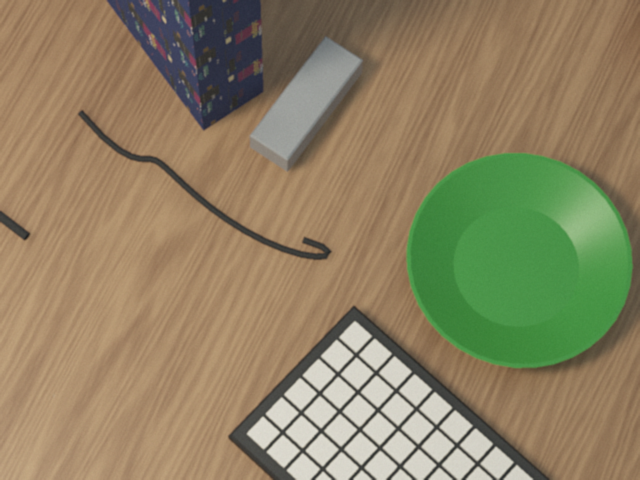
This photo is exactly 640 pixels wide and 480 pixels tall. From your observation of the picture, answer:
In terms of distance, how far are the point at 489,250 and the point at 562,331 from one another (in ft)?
0.264

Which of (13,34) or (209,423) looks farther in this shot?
(13,34)

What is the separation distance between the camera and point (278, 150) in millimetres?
1367

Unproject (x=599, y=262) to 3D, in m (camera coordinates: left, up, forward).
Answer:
(-0.202, -0.016, 1.360)

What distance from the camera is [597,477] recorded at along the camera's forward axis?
4.335 ft

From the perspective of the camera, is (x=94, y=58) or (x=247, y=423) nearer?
(x=247, y=423)

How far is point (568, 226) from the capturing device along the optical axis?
1.374m

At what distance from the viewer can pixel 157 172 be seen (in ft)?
4.555

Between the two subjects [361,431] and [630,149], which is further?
[630,149]

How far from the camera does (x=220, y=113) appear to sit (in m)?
1.390

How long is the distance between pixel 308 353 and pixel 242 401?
0.190ft

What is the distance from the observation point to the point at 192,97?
1.361 m

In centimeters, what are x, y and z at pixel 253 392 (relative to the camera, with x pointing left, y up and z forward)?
(4.7, -10.8, 133.7)

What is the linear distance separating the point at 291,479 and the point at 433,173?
254mm

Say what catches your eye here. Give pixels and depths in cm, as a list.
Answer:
- block [306, 103]: 138.0 cm

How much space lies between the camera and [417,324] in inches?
53.33

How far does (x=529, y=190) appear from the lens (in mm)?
1378
